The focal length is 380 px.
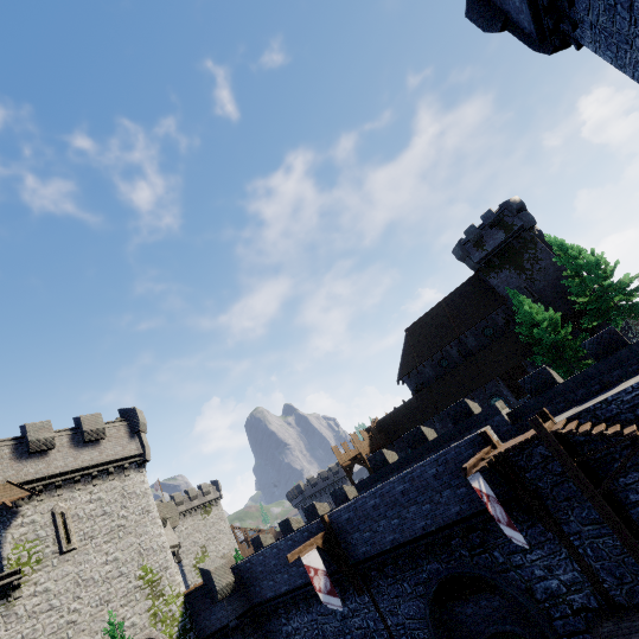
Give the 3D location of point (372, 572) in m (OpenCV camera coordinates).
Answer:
(2.68, 12.79, 18.58)

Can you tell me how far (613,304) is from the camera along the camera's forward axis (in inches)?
1251

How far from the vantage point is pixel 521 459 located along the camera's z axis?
14.9m

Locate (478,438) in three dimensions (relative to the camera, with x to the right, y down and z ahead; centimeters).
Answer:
(643, 486, 1547)

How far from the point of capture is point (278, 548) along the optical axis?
860 inches

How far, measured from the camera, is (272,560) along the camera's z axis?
2209 centimetres

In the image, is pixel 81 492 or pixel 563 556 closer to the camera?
pixel 563 556

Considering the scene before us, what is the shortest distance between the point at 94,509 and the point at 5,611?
19.2 feet

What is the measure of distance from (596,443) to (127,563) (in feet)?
80.9

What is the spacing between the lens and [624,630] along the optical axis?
11.8m

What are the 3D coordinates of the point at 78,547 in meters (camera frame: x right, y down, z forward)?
(-13.68, 12.95, 20.20)

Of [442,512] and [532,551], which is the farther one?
[442,512]

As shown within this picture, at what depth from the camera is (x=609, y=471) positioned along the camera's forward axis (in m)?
13.3

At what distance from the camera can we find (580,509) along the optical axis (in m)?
13.7

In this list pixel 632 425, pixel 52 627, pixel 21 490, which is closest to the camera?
pixel 632 425

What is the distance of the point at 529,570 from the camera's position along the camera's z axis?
14.6m

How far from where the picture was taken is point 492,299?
42.3 metres

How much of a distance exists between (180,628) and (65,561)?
770cm

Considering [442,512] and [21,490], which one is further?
[21,490]

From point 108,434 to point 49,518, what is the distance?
19.4ft

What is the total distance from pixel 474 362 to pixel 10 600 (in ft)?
133

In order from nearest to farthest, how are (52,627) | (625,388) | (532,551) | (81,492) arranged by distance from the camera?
1. (625,388)
2. (532,551)
3. (52,627)
4. (81,492)

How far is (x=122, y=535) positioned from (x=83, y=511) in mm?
2747
